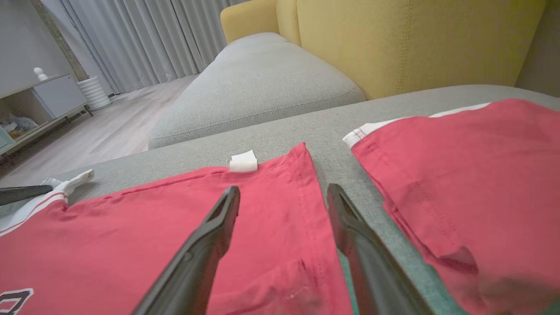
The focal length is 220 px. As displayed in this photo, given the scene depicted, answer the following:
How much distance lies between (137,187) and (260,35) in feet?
7.283

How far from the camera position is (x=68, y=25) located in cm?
261.0

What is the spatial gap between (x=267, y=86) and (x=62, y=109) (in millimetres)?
2629

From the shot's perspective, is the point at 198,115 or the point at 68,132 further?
the point at 68,132

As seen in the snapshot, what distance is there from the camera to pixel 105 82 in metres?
3.095

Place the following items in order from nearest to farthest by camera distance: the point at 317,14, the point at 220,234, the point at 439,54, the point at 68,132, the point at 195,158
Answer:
1. the point at 220,234
2. the point at 195,158
3. the point at 439,54
4. the point at 317,14
5. the point at 68,132

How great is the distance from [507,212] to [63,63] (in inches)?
150.34

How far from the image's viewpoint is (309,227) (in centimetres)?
14.2

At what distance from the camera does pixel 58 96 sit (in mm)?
2005

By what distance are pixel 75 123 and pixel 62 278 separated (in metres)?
3.144

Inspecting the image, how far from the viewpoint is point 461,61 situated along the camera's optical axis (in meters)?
0.403

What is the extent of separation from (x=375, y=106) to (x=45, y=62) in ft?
11.594

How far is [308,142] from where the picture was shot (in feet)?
0.787

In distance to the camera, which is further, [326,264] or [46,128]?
[46,128]

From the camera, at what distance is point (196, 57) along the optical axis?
313.6cm

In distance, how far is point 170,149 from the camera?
32.2cm

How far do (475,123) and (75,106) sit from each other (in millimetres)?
3132

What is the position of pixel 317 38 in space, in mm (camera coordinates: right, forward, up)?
(158, 913, 585)

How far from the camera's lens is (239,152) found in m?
0.251

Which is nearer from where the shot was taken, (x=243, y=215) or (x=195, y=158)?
(x=243, y=215)

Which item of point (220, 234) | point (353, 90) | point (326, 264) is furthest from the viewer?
point (353, 90)

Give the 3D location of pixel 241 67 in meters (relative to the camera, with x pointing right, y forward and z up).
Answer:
(-0.145, 0.795, 0.399)

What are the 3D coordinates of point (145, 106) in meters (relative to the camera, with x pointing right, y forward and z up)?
(-1.385, 2.192, 0.699)
